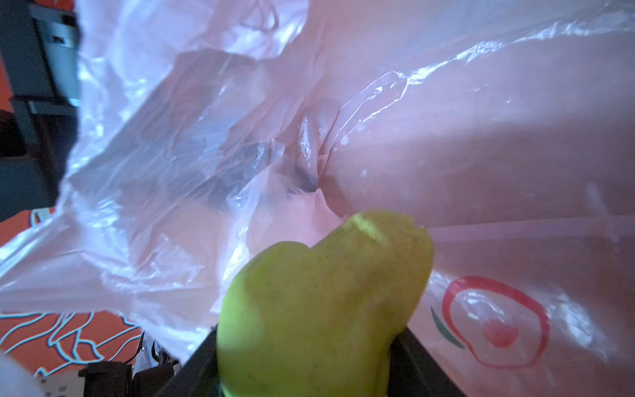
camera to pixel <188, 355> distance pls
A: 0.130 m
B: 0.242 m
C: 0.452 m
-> A
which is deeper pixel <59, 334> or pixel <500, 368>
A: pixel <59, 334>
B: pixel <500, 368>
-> A
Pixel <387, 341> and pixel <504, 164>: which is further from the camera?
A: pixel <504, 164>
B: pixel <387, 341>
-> A
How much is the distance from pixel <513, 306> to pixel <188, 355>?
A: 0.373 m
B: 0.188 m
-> B
